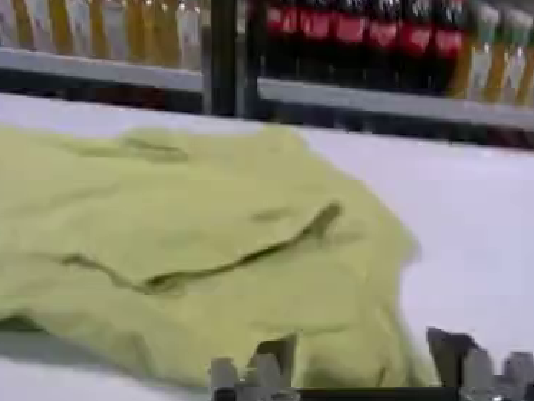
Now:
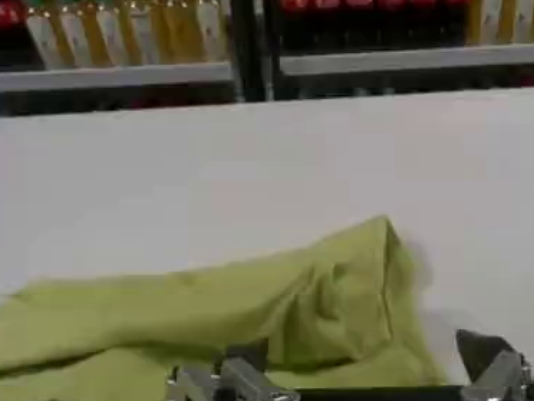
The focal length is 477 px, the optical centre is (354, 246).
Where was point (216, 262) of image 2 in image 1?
[84, 299]
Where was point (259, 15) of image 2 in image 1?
[241, 31]
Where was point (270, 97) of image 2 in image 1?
[242, 116]
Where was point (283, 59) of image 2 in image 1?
[261, 81]
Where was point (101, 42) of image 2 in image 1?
[66, 28]
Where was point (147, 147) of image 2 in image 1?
[62, 142]
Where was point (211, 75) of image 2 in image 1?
[181, 83]
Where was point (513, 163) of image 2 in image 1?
[481, 228]
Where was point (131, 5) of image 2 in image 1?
out of view
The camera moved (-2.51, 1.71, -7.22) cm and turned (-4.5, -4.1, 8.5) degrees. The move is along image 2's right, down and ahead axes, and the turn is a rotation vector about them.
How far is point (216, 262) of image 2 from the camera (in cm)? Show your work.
Match in image 1: (84, 299)
Lens distortion: small
With the camera's turn undone = (84, 299) rotated by (4.5, 4.1, -8.5) degrees = (137, 295)
Shift in x = 137 − 216 = -79 px
Pixels from centre = 137 − 354 = -217 px
Depth = (focal length × move right − pixels from centre × move ahead) / shift = (477 × (-2.51) − (-217) × (-7.22)) / (-79) = (-1197.27 − 1566.74) / (-79) = -2764.01 / (-79) = 35.0 cm
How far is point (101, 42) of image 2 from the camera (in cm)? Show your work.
Match in image 1: (66, 28)
Lens distortion: small
With the camera's turn undone = (66, 28) rotated by (4.5, 4.1, -8.5) degrees = (70, 35)
Shift in x = 70 − 101 = -31 px
Pixels from centre = 70 − 354 = -284 px
Depth = (focal length × move right − pixels from centre × move ahead) / shift = (477 × (-2.51) − (-284) × (-7.22)) / (-31) = (-1197.27 − 2050.48) / (-31) = -3247.75 / (-31) = 104.8 cm
